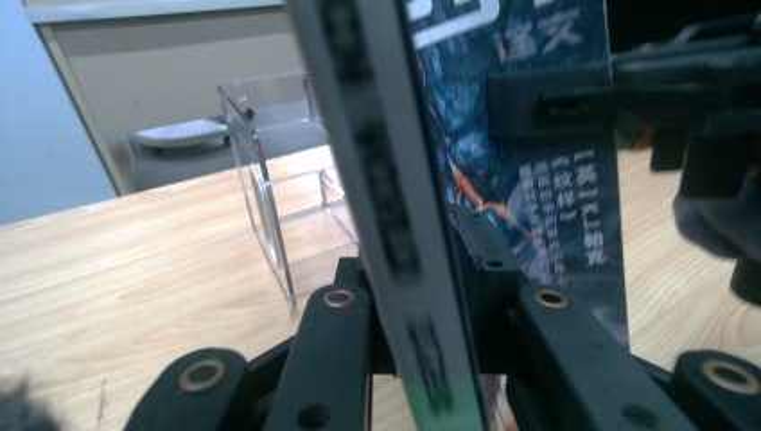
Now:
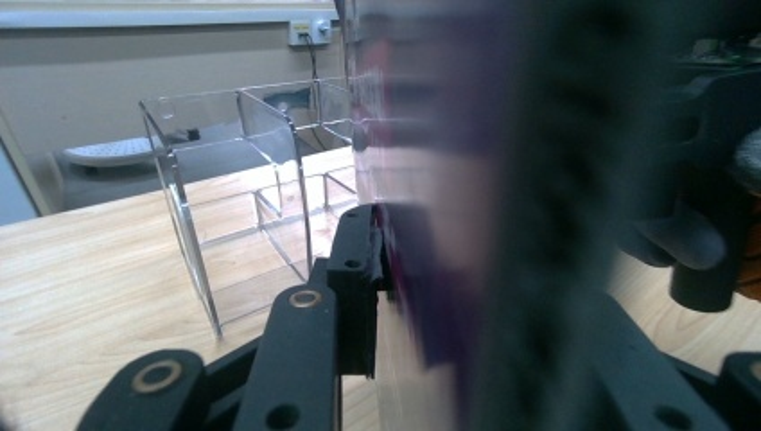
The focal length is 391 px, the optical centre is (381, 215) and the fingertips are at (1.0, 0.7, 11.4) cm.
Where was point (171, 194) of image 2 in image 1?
[249, 173]
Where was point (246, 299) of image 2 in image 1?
[315, 274]
